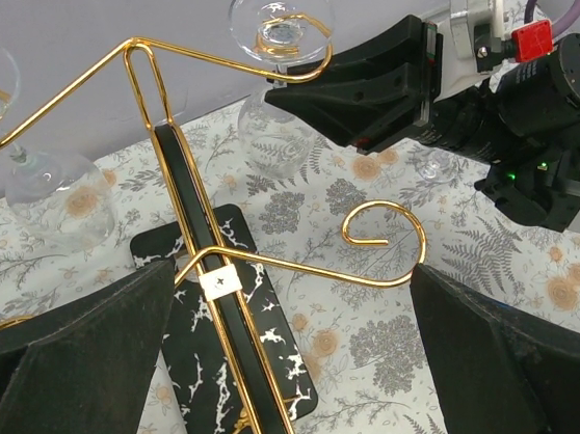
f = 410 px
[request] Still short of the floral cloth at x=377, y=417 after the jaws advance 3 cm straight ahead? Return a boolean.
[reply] True
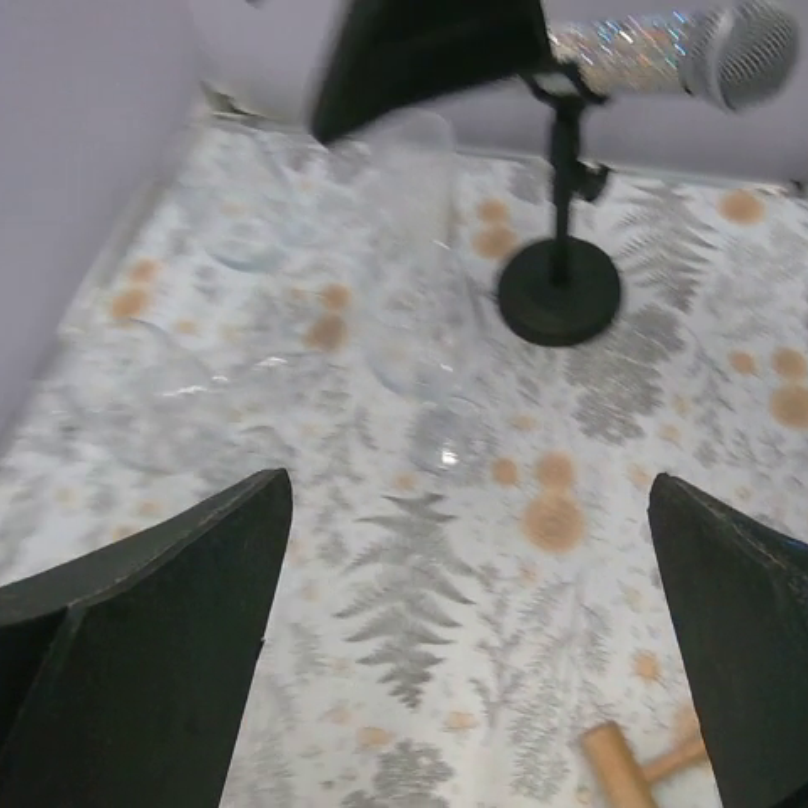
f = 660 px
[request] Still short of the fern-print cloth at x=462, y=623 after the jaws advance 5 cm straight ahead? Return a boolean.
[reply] True
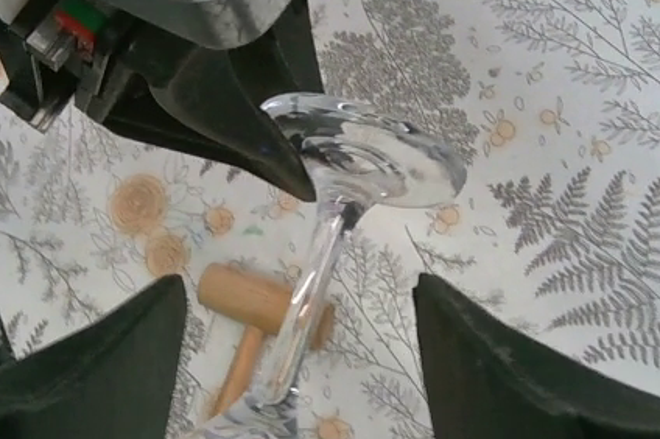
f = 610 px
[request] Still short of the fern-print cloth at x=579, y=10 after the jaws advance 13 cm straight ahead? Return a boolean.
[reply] True
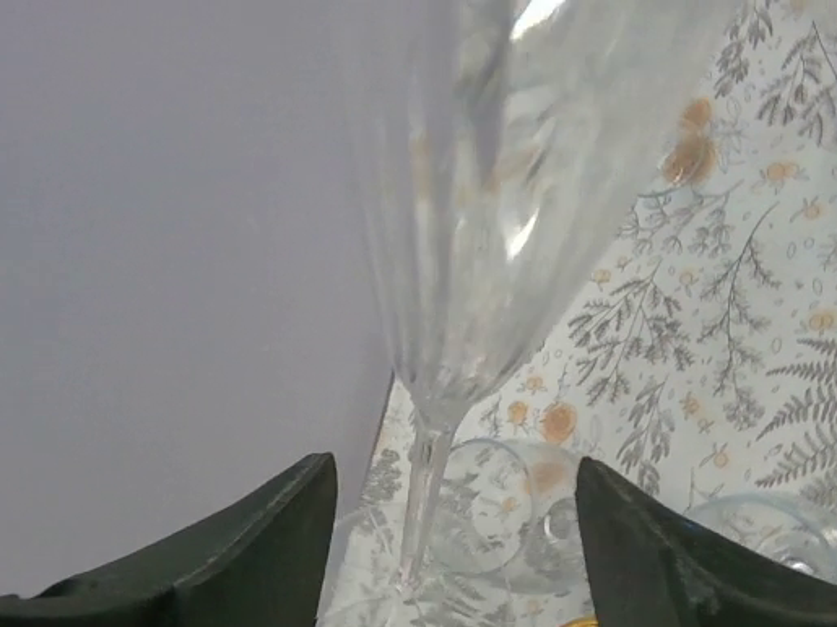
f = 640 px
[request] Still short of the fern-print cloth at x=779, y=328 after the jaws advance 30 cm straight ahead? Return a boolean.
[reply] False
